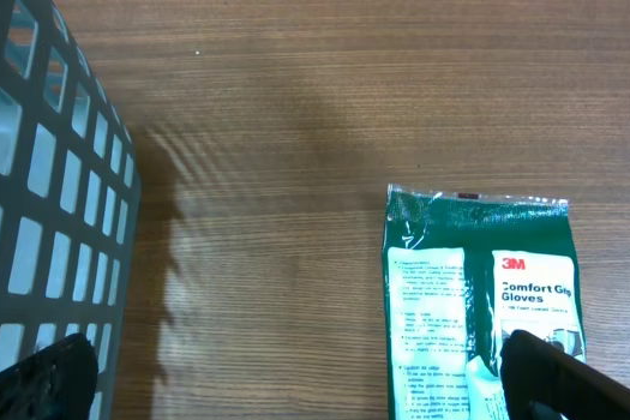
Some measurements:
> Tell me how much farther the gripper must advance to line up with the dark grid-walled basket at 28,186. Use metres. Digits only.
0.063
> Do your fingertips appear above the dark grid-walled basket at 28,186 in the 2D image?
no
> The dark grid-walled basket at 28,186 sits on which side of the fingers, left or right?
left
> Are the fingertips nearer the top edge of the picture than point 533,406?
yes
